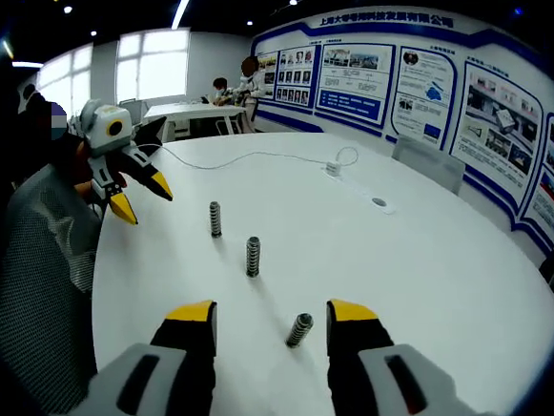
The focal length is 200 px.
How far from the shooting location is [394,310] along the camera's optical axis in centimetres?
20.9

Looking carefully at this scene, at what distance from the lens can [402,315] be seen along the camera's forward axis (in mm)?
201

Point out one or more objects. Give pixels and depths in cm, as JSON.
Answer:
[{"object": "blue-framed wall board", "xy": [412, 77], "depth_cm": 138.2}]

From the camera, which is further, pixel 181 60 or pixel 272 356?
pixel 181 60

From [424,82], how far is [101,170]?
92.12 inches

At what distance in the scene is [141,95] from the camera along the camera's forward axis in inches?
120.71

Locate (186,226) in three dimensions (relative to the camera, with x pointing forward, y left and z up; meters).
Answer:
(0.309, 0.150, -0.031)

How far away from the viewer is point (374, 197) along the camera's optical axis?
1.576ft

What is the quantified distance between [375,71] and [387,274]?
2.428 meters

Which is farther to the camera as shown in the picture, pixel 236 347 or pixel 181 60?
pixel 181 60

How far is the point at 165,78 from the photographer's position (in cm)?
317.7

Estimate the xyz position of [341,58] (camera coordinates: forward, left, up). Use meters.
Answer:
(2.046, -0.876, 1.987)

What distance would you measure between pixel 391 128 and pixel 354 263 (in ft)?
7.142

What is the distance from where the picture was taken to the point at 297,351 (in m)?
0.165

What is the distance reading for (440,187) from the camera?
0.683m

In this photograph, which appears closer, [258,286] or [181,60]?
[258,286]

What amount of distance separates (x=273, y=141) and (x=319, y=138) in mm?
314

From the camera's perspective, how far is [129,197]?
1.184 ft
